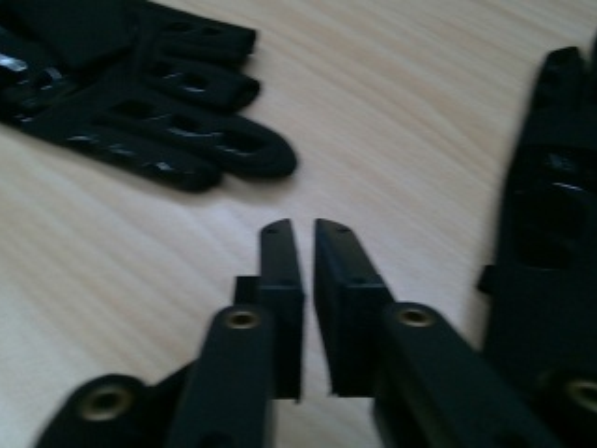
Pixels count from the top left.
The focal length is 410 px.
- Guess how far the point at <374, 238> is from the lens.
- 16.5cm, roughly.
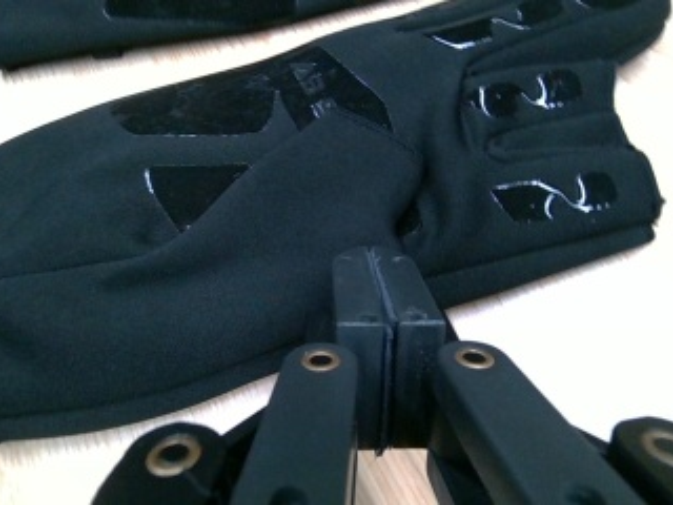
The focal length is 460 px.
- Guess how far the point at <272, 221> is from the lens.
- 12.4cm, roughly.
